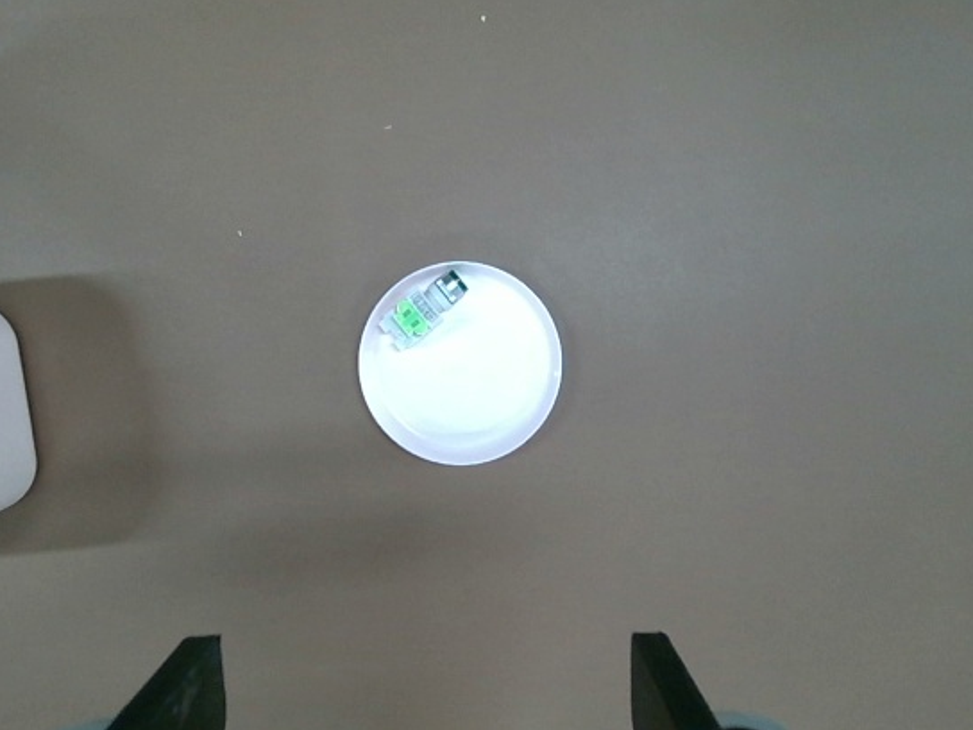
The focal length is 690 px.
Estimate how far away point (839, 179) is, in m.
0.629
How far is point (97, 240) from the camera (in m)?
0.644
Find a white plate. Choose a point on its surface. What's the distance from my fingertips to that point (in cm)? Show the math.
Where the fingertips would meet: pixel (427, 645), depth ≈ 16.4 cm
White plate: pixel (462, 398), depth ≈ 64.5 cm
Ahead = object depth - fingertip depth = 64.5 - 16.4 = 48.1 cm
Right of the fingertips ≈ 0.1 cm
Down from the fingertips ≈ -5.5 cm
Total distance = √(ahead² + right² + down²) = √(48.1² + 0.1² + (-5.5)²) = 48.4 cm
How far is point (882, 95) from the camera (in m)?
0.623
